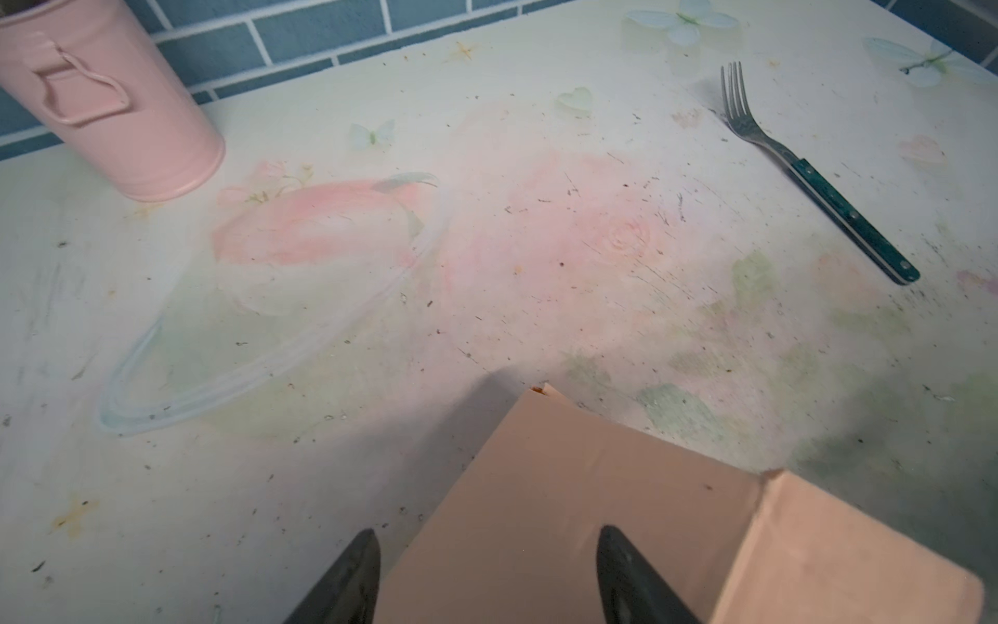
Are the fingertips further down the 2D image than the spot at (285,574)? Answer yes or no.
no
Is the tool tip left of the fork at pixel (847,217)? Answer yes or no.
yes
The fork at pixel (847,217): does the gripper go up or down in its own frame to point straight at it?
up
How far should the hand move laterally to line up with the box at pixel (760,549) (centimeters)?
right: 7.2 centimeters
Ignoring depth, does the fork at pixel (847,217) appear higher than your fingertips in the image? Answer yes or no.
yes
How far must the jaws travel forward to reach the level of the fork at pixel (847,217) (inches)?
8.4 inches
